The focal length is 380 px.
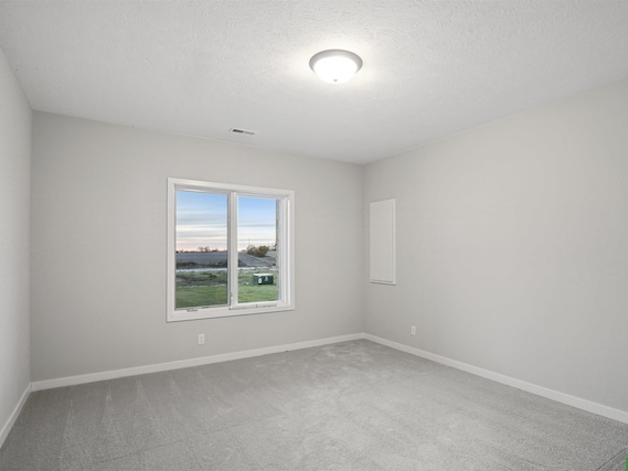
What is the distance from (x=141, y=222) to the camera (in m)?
4.14

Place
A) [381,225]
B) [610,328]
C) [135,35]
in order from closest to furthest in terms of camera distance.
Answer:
1. [135,35]
2. [610,328]
3. [381,225]

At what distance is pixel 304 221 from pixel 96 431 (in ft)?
10.7

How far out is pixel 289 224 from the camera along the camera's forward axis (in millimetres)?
5138

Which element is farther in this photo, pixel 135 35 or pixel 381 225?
pixel 381 225

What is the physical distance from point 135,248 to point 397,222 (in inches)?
126

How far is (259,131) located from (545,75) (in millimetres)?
2773

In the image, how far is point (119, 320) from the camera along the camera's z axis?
399cm

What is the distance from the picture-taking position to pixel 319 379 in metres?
3.84

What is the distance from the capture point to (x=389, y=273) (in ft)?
17.0

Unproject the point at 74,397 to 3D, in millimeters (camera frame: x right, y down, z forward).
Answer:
(-2110, 1432, 3409)

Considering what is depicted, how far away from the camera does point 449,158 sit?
14.2 feet

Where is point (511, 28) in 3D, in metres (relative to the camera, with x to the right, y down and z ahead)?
(1.18, -1.24, 2.23)

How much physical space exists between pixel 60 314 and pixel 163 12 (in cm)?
302

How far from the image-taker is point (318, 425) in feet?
9.35

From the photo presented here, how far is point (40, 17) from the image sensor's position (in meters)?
2.23

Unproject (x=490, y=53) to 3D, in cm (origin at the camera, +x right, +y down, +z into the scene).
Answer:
(119, -122, 251)

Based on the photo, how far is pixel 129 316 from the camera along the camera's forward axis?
13.3 ft

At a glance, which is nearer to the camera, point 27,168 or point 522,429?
point 522,429

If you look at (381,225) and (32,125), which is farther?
(381,225)

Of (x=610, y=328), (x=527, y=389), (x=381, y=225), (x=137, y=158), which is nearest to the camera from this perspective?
(x=610, y=328)

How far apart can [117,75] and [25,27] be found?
2.16 feet

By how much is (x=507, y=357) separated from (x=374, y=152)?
2918mm
